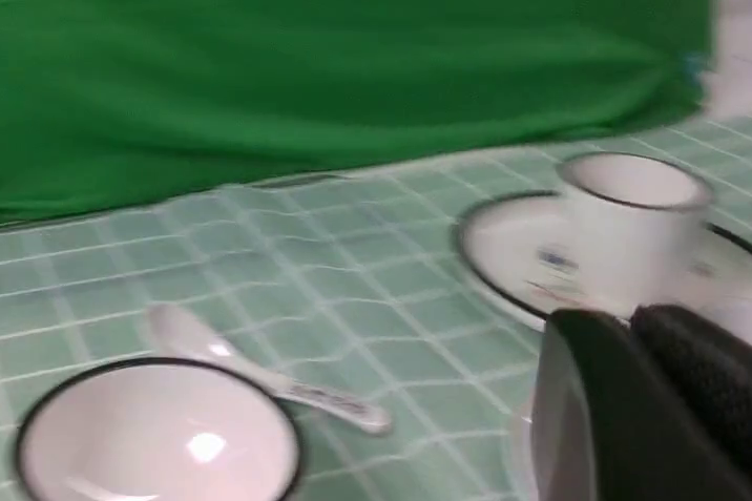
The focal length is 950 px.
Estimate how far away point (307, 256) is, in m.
0.622
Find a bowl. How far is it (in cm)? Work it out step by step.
Position in the image: (157, 429)
Opposite edges: (18, 430), (297, 430)
Size in the image = 297 - 18 = 279 px
Real size: about 11.2 cm
Distance = focal length * real size / size in the image = 950 * 11.2 / 279 = 38.1 cm
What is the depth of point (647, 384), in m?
0.096
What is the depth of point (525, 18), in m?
0.790
